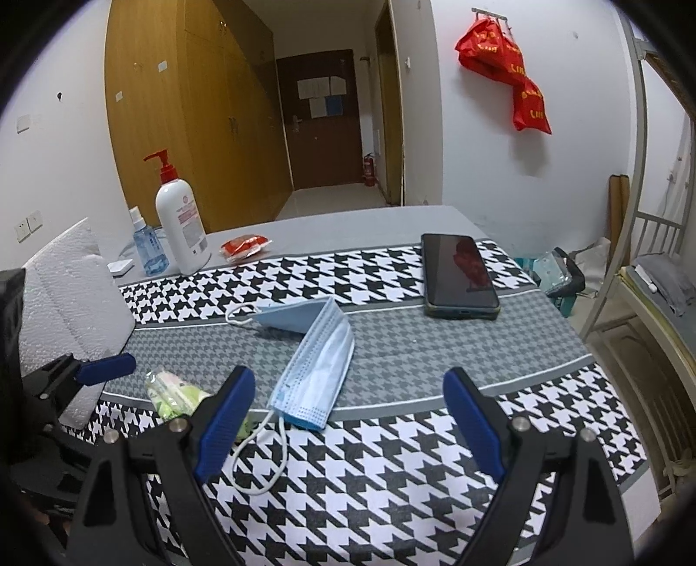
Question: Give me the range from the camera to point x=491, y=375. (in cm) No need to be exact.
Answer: Maybe 18 centimeters.

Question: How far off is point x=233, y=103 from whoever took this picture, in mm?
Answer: Depth: 1522 millimeters.

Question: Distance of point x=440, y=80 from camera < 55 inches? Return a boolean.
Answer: true

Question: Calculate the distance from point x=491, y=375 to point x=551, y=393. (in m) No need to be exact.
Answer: Approximately 0.06 meters.

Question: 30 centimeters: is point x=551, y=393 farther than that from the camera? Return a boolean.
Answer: false

